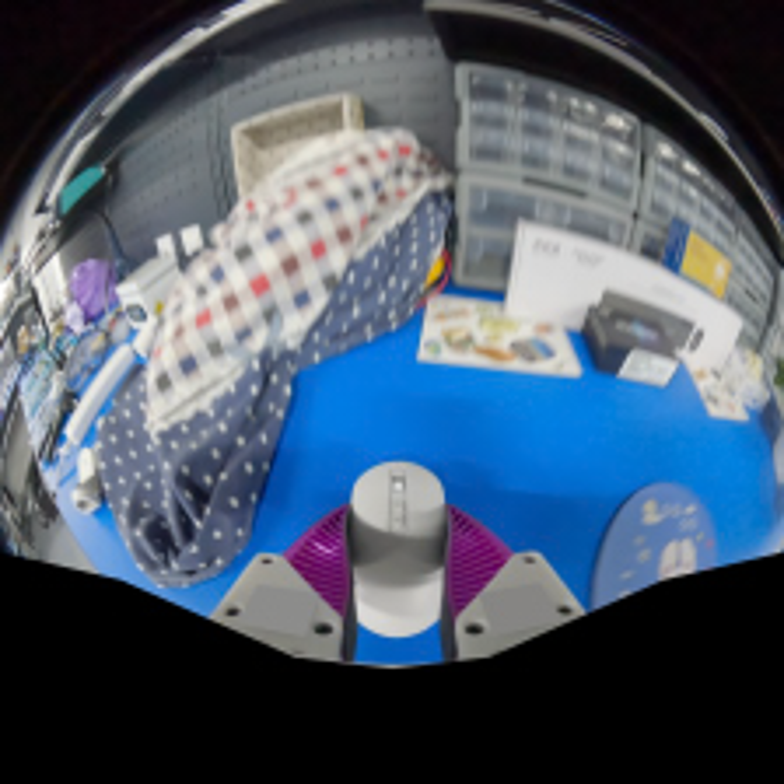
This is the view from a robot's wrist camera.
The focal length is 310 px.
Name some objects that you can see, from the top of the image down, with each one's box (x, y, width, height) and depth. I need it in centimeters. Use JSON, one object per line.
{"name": "checkered polka dot cloth", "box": [147, 130, 305, 300], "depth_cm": 26.5}
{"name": "checkered polka dot cloth", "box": [98, 186, 354, 402], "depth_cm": 20.1}
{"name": "white box", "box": [504, 220, 238, 148], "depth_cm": 34.8}
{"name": "white box", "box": [116, 256, 66, 73], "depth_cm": 42.6}
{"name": "white illustrated card", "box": [416, 294, 165, 84], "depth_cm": 39.5}
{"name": "black box", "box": [581, 304, 98, 81], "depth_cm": 29.7}
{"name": "purple object", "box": [284, 504, 66, 112], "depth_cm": 9.9}
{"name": "purple object", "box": [444, 508, 67, 112], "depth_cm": 9.7}

